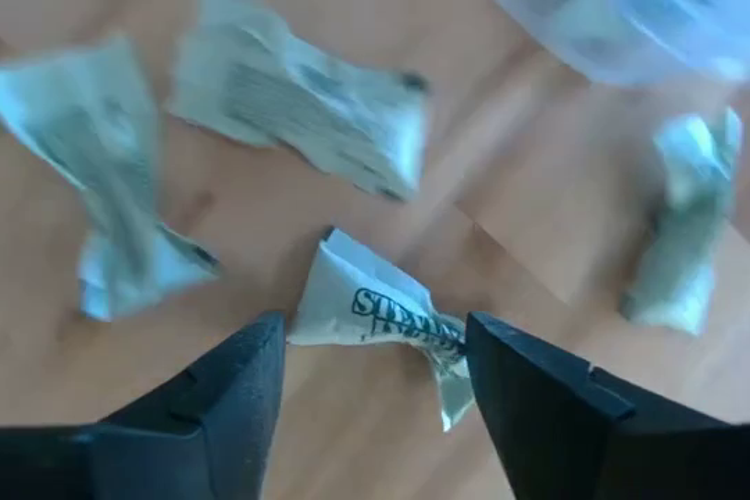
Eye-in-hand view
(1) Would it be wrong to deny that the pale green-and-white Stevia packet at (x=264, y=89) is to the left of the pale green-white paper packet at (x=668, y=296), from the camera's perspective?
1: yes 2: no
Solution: 1
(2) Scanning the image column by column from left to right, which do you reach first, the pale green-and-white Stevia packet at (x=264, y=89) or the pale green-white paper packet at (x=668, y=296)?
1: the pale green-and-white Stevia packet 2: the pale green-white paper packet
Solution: 1
